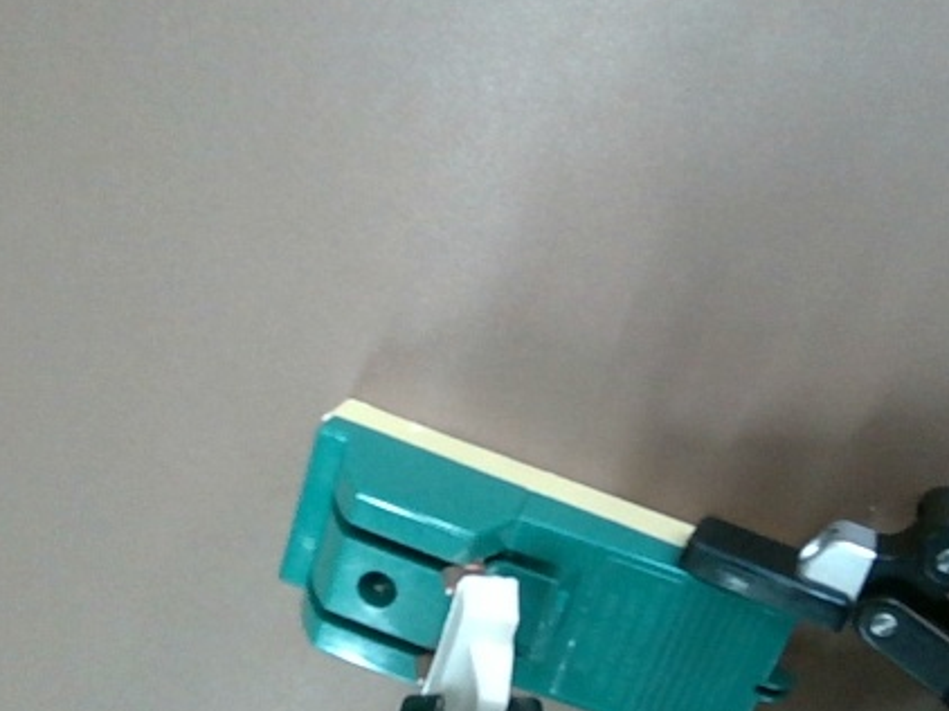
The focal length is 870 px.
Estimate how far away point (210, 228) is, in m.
0.216
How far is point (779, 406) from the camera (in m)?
0.207
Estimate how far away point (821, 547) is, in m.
0.186
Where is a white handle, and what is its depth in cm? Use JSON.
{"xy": [471, 655], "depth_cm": 16.2}
